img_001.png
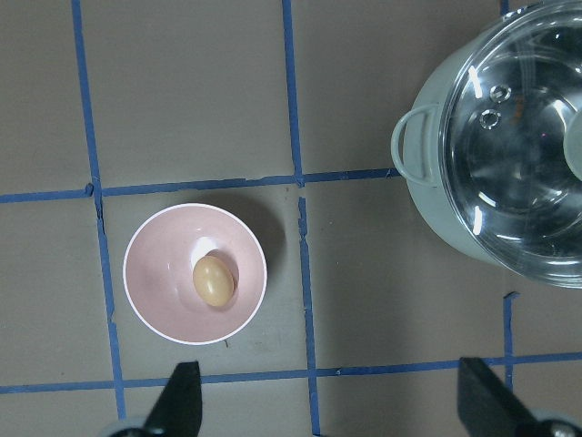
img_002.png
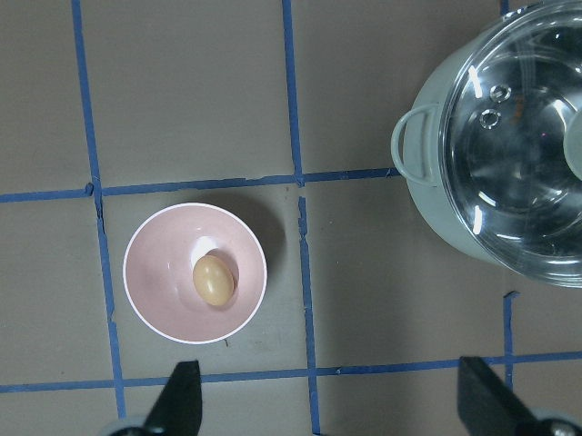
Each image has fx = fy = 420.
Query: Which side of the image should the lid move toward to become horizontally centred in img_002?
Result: Left.
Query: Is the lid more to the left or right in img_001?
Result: Right.
